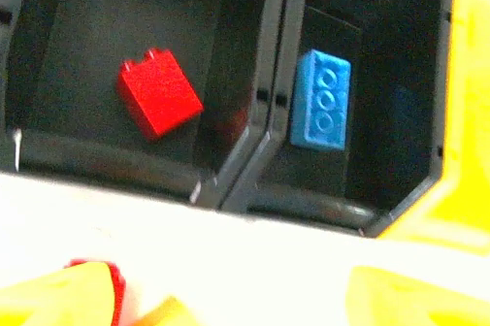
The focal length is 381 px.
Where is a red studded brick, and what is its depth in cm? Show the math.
Location: (159, 93)
Edge pixels: (138, 62), (177, 126)
Size in the image = sqrt((177 - 138)**2 + (126 - 62)**2) = 75 px
Physical size ~ 4.1 cm
Distance = focal length * physical size / size in the image = 381 * 4.1 / 75 = 20.8 cm
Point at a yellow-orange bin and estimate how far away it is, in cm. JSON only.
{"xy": [489, 129], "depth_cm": 30.9}
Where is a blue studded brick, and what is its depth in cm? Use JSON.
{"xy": [321, 98], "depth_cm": 26.6}
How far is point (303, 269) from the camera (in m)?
0.27
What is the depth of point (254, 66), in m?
0.18
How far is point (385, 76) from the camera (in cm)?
27.4
